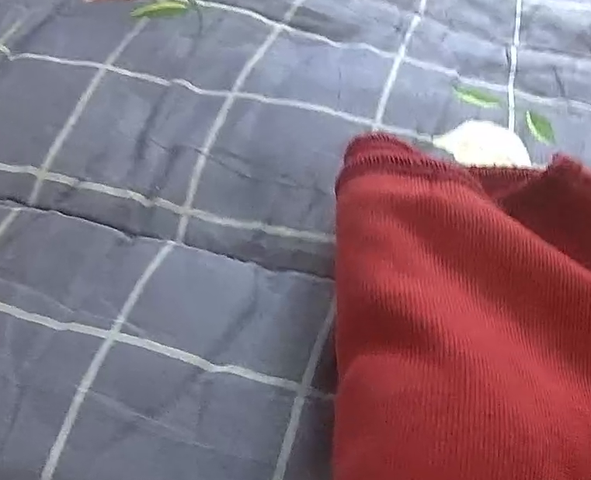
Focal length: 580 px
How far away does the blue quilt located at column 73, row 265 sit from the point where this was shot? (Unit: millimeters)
~198mm

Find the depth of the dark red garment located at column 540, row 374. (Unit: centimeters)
~14.0cm

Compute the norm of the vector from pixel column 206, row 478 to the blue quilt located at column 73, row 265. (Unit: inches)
~3.5in

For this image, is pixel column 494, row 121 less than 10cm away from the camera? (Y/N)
N

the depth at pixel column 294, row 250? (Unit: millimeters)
~217mm

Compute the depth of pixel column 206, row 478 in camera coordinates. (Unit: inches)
~6.2in

